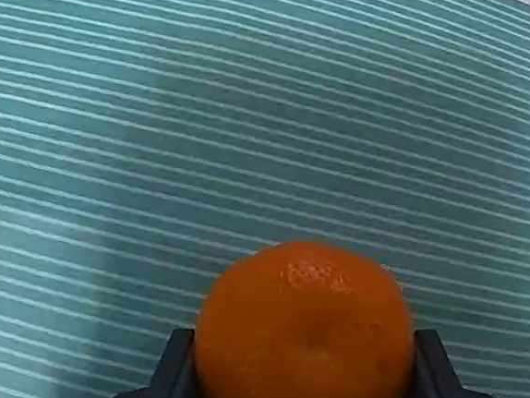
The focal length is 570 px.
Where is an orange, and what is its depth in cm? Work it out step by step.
Position in the image: (301, 329)
Endpoints: (195, 351), (412, 351)
Size in pixels = 412 - 195 = 217 px
Real size ~ 4.1 cm
Depth = focal length * real size / size in pixels = 570 * 4.1 / 217 = 10.8 cm
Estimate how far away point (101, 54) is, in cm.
14.6
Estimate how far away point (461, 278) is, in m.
0.150
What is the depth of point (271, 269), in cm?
10.7
